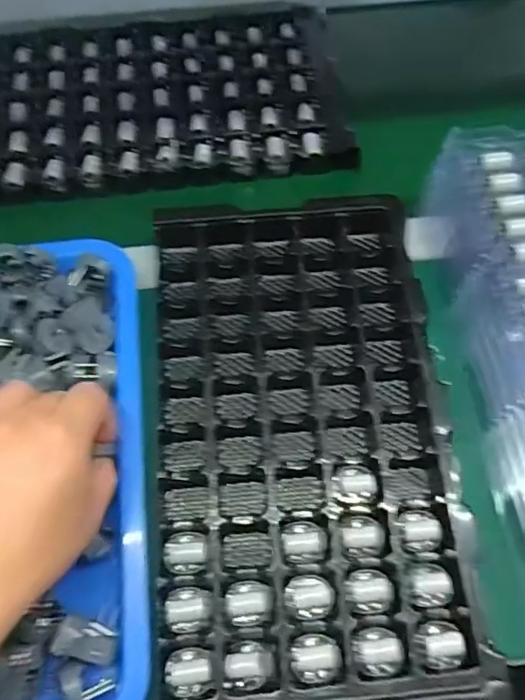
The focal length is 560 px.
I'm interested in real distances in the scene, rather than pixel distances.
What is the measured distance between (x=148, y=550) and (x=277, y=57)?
0.467 m

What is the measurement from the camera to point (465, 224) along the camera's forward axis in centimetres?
39.5

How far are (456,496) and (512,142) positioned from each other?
0.858 ft

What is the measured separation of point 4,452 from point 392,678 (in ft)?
0.806

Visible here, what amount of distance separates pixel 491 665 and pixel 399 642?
5.2cm

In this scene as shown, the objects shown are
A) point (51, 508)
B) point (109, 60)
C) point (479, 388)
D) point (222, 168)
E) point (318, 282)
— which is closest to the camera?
point (51, 508)

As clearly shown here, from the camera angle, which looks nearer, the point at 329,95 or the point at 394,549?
the point at 394,549

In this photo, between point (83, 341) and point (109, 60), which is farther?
point (109, 60)

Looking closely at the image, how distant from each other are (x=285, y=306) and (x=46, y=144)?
26.7cm

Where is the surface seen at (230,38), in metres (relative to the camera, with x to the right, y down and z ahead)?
(-0.031, -0.312, 0.563)

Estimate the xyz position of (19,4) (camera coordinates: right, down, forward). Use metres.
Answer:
(-0.469, -0.665, 1.097)

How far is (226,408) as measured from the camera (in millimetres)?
409

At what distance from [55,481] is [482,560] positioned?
285mm

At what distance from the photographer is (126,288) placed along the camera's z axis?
0.414 meters

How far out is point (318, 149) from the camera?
19.41 inches

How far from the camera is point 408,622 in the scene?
0.325 meters

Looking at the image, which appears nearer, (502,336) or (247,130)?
(502,336)

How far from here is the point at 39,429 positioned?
28.8 centimetres

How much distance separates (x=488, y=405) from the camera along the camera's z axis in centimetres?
38.7

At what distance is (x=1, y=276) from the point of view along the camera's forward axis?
40.3 centimetres

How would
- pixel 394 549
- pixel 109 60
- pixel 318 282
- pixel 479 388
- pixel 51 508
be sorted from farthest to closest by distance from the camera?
pixel 109 60 > pixel 318 282 > pixel 479 388 > pixel 394 549 > pixel 51 508

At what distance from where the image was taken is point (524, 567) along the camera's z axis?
350 millimetres

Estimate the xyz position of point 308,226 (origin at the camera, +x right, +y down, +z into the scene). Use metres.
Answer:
(0.037, -0.097, 0.442)
